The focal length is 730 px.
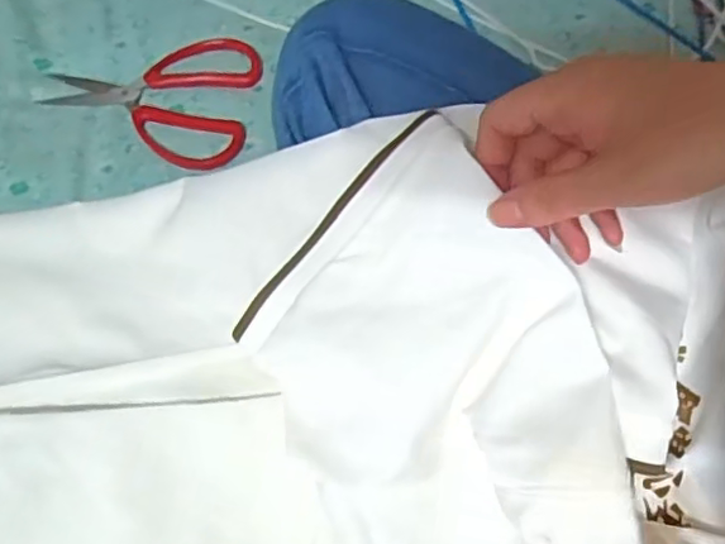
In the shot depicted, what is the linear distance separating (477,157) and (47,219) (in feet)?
0.974

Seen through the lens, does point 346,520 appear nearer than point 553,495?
No

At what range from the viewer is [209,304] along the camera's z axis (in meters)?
0.438

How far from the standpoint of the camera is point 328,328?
371 mm

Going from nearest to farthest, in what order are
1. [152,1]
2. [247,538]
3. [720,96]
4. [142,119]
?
[720,96] → [247,538] → [142,119] → [152,1]

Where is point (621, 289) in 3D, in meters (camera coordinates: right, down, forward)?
(0.127, 0.008, 0.355)

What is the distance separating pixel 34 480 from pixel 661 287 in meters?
0.344

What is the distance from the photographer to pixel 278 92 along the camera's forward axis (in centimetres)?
43.3

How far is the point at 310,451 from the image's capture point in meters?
0.375

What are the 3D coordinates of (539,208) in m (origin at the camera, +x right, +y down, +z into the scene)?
(0.076, -0.027, 0.311)

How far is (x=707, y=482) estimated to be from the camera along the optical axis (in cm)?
33.4

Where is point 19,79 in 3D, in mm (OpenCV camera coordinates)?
(-261, -147, 562)

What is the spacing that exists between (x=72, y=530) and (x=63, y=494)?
20mm

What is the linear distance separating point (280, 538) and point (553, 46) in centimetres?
41.1

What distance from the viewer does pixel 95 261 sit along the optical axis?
18.41 inches

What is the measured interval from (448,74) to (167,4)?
307 mm

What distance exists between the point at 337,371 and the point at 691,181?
186 mm

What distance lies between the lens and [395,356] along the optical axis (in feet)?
1.182

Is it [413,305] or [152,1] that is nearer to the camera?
[413,305]

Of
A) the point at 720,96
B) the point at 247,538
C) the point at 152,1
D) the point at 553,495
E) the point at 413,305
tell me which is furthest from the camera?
the point at 152,1

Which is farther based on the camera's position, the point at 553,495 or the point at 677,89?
the point at 553,495

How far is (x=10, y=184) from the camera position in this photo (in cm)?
51.6

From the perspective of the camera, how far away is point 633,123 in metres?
0.285
